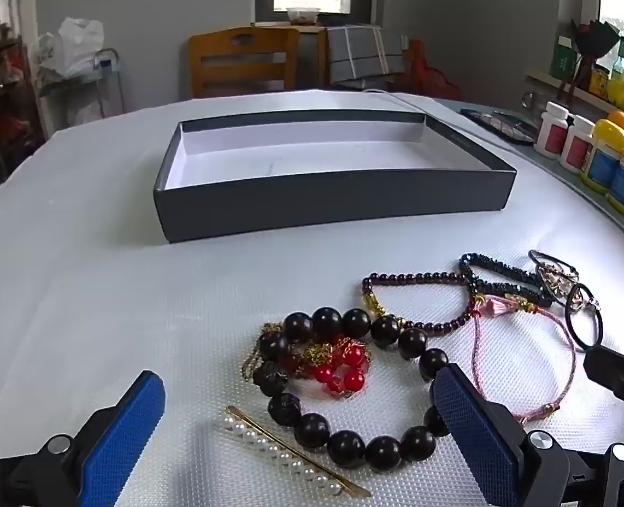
The spot at pixel <41, 216> is at a depth of 255 mm.
Going straight from the spot at pixel <287, 160> to the spot at pixel <191, 400> covers 252 mm.
From where the picture was taken, the spot at pixel <287, 160> is about 326 mm away.
From the viewpoint, the spot at pixel <582, 324> is farther than the spot at pixel <191, 400> by approximately 40 mm.
Taking depth into account, the spot at pixel <246, 40> and the spot at pixel <41, 216> are 1140 mm apart.
The spot at pixel <93, 96> sits 939 mm from the camera.
